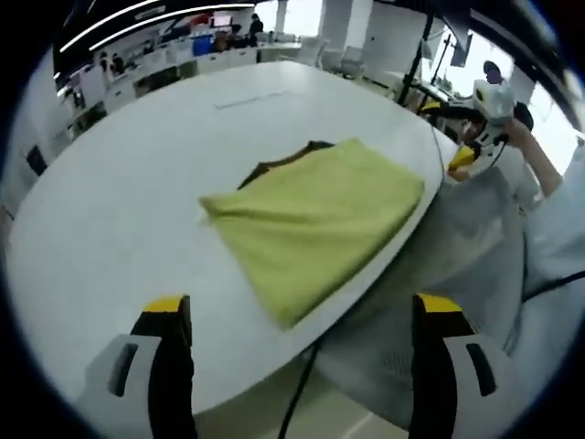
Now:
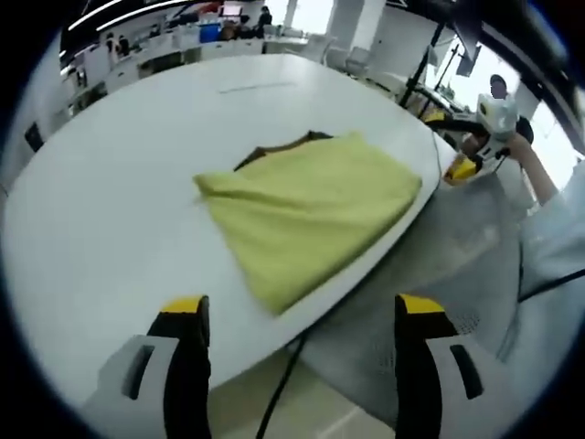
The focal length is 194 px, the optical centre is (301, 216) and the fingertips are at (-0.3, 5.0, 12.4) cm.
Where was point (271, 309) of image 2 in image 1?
[281, 323]
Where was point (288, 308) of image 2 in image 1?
[299, 321]
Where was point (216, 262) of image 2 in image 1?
[226, 281]
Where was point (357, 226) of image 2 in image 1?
[363, 234]
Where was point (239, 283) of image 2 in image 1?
[250, 301]
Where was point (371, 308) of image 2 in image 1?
[380, 314]
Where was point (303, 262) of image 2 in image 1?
[312, 275]
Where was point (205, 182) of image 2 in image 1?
[211, 203]
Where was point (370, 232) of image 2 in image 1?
[376, 239]
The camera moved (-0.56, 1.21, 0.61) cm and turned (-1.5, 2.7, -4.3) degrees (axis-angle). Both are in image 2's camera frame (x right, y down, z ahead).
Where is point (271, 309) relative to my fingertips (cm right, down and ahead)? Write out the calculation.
Match in image 1: (281, 323)
Lens distortion: too large to triangulate
Depth by eye ≈ 18.2 cm
Right of the camera ≈ -3.1 cm
Down from the camera ≈ 9.6 cm
From the fingertips = (right, down, depth) - fingertips = (-3.1, 9.6, 18.2) - (-0.3, 5.0, 12.4) = (-2.8, 4.6, 5.8) cm
Would the fingertips close on that exact spot? no
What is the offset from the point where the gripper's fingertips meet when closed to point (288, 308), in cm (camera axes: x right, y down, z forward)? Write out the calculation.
Match in image 1: (299, 321)
Lens distortion: small
Without the rotation = (299, 321) rotated by (1.5, -2.7, 4.3) degrees = (282, 314)
Shift in x = 282 - 288 = -6 px, too small to triangulate
Depth by eye ≈ 18.7 cm
Right of the camera ≈ -1.4 cm
Down from the camera ≈ 9.6 cm
From the fingertips = (right, down, depth) - fingertips = (-1.4, 9.6, 18.7) - (-0.3, 5.0, 12.4) = (-1.1, 4.6, 6.3) cm
Would the fingertips close on that exact spot? no
